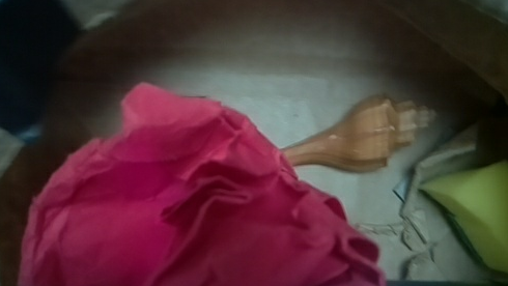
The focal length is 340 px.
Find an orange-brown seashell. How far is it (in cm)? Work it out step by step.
Location: (366, 134)
Edges: (347, 114), (380, 168)
Span in the image = sqrt((380 - 347)**2 + (168 - 114)**2) = 63 px
Actual span ~ 3.1 cm
Distance = focal length * actual span / span in the image = 340 * 3.1 / 63 = 16.7 cm
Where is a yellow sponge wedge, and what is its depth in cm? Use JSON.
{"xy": [495, 211], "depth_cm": 15.2}
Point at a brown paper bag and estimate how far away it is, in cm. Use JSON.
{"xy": [273, 11], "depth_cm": 16.5}
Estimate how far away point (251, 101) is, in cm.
16.9
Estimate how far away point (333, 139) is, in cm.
16.9
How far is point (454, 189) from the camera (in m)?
0.158
